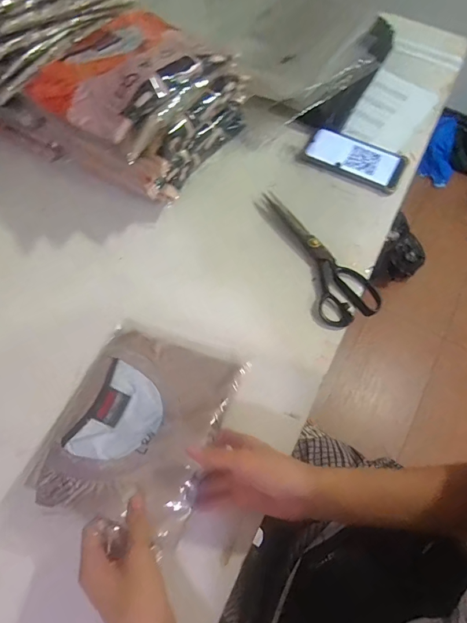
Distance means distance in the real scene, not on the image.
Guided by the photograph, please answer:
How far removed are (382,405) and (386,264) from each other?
53.1cm

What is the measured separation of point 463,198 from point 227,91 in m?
1.475

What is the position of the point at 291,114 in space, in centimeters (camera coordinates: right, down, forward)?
(9.8, -33.2, 64.1)

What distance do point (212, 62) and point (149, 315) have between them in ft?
1.142

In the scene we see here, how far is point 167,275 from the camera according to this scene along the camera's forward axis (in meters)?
0.555

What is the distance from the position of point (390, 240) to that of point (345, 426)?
719 mm

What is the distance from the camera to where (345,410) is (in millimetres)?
1326

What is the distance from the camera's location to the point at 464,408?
132.6 centimetres

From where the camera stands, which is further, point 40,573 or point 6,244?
point 6,244

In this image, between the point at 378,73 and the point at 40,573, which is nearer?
the point at 40,573

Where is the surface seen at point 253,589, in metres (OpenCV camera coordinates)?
(0.026, 0.350, 0.463)

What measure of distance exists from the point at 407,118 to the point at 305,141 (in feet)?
0.654

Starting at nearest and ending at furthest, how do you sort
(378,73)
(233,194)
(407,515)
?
(407,515), (233,194), (378,73)

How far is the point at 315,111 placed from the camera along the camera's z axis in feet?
2.111

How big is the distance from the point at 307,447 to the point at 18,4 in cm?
66.5

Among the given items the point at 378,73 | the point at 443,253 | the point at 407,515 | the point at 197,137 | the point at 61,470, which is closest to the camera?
the point at 407,515

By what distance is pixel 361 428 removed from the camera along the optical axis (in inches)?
51.19

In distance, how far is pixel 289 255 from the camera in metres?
0.561

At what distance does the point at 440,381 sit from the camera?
1367mm

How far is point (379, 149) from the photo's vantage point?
2.050 feet

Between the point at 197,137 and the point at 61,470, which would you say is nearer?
the point at 61,470

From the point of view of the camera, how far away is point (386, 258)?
1.425 metres

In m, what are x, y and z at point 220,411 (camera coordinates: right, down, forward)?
(-0.016, 0.120, 0.446)
